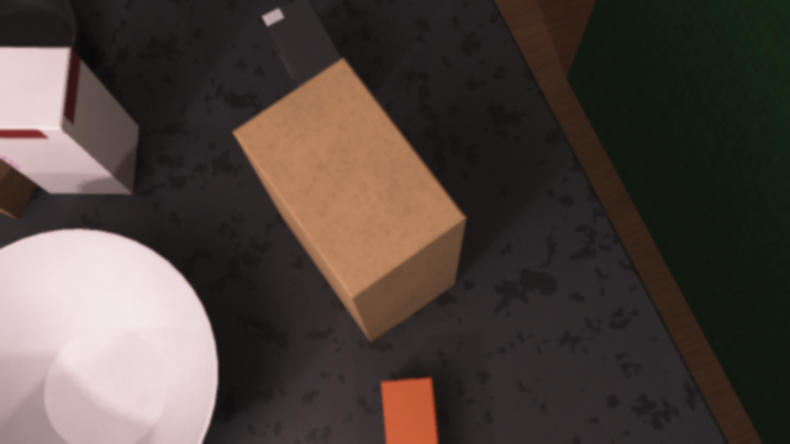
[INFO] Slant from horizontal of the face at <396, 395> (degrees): 0 deg
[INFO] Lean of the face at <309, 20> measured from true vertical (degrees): 90 deg
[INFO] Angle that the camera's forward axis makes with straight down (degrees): 14 deg
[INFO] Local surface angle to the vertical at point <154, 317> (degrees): 37 deg
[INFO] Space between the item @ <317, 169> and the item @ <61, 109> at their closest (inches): 3.1in
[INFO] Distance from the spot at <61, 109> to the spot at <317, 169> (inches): 4.7in
